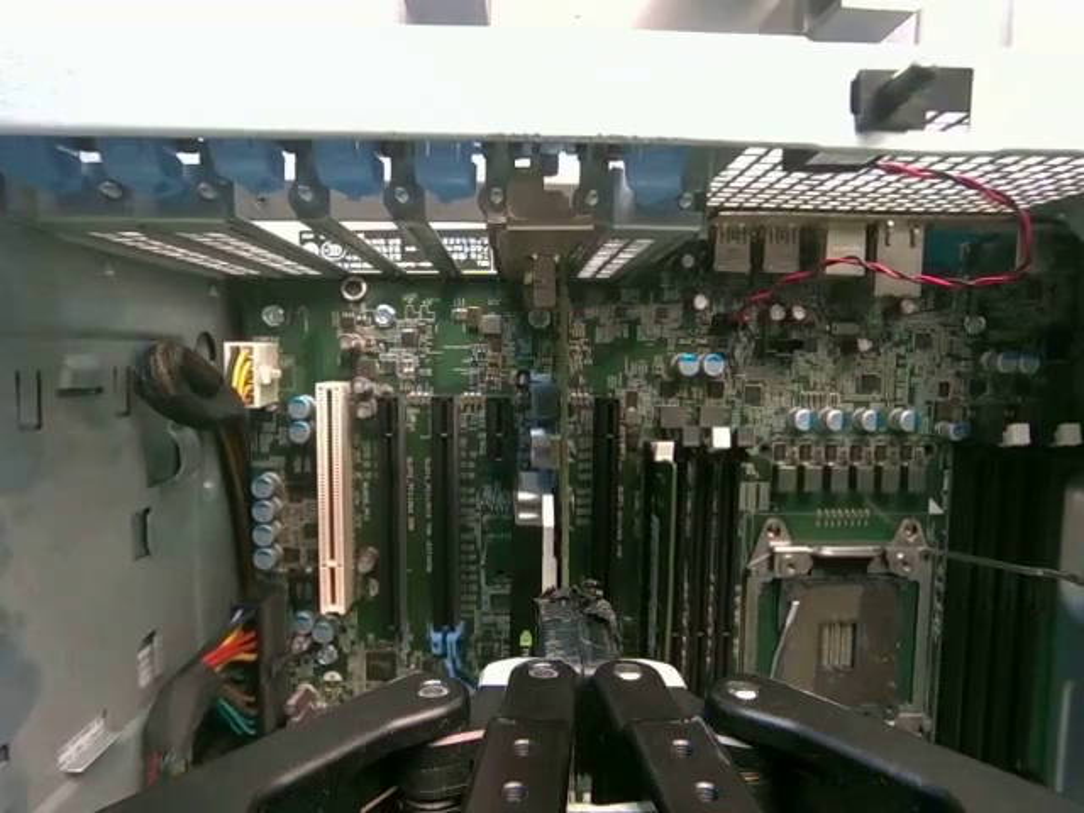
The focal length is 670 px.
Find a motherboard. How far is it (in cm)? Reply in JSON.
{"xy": [468, 449], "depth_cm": 25.7}
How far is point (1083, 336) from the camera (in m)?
0.252
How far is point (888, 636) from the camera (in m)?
0.267
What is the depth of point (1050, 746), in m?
0.270
